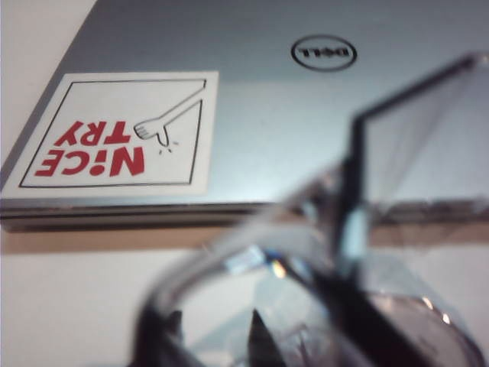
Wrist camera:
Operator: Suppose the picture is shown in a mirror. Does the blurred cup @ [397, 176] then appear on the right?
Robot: no
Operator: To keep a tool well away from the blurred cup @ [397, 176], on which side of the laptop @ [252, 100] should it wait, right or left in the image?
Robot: left
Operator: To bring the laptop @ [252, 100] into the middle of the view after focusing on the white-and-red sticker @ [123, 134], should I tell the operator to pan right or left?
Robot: right
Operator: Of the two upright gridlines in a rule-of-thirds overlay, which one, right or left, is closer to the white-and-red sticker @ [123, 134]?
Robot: left
